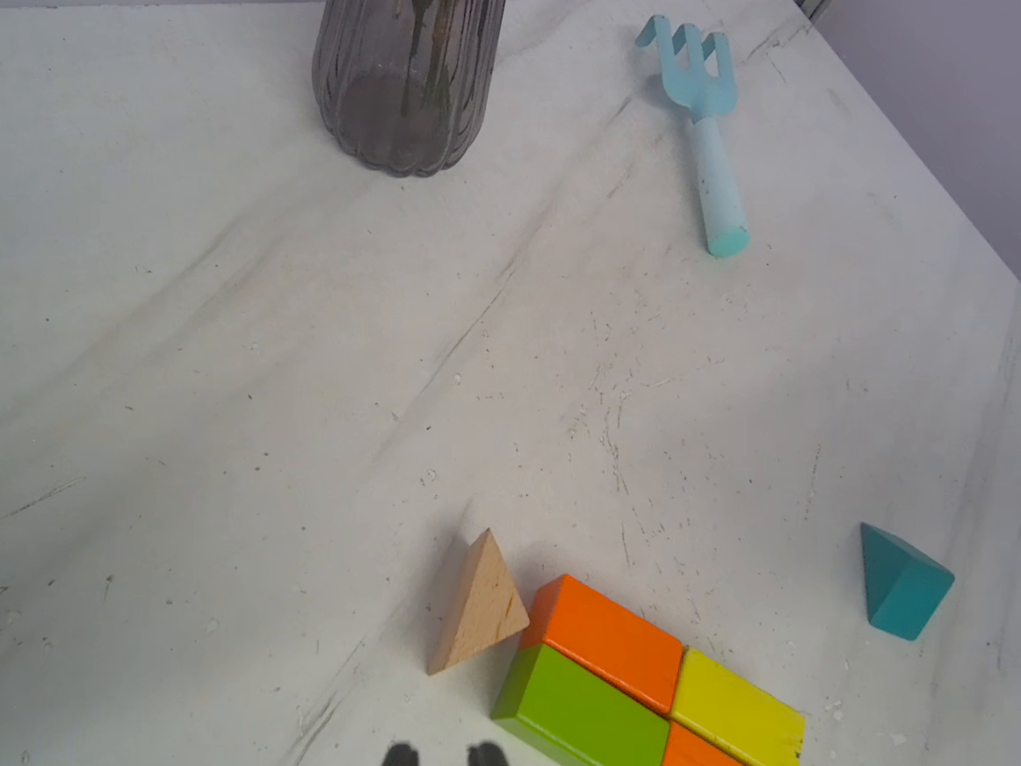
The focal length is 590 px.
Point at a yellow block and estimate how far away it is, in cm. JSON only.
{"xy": [720, 707], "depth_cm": 24.8}
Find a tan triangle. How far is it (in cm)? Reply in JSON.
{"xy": [486, 612], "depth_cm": 23.6}
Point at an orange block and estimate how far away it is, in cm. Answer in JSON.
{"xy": [580, 623], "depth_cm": 24.5}
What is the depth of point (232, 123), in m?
0.336
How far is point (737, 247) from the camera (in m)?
0.400
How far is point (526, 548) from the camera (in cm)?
28.4
